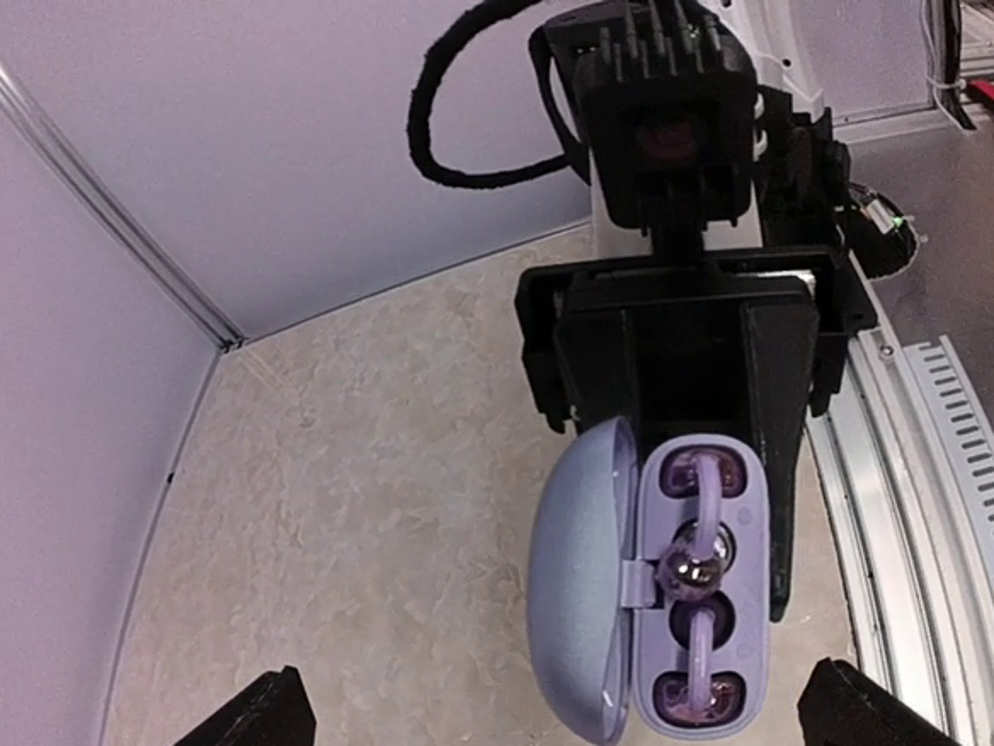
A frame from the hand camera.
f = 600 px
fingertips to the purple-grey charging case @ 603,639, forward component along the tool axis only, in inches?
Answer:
0.3 in
